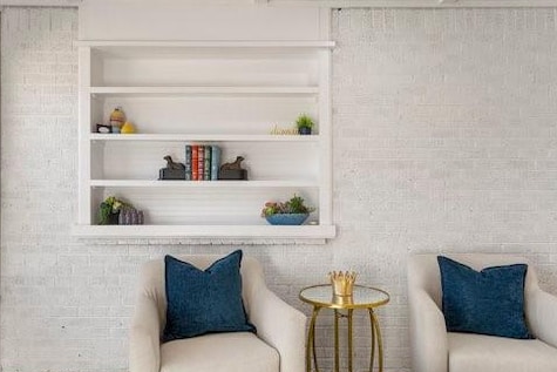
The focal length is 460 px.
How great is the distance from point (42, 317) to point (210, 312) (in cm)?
139

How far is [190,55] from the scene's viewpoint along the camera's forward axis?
126 inches

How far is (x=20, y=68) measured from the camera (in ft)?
10.1

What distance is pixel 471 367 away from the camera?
2092mm

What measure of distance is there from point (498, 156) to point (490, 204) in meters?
0.32

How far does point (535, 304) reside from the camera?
2477mm

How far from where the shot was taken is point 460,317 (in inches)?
97.1

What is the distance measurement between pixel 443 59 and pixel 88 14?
2341 mm

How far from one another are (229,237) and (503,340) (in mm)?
1692

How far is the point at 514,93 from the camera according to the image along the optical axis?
3053 mm

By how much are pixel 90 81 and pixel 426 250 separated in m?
2.46

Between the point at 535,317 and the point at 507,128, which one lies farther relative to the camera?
the point at 507,128

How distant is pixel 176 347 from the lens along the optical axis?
2157 millimetres

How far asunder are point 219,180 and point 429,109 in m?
1.46

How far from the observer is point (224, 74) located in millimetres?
3245

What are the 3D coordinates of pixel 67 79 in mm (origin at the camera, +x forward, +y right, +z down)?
(3086, -1383, -698)

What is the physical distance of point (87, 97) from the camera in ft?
9.97

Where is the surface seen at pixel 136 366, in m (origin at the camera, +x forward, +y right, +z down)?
(1.88, -0.58, 0.74)

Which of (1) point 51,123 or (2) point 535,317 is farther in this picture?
(1) point 51,123

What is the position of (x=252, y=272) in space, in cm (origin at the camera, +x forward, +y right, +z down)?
(270, -15, 51)
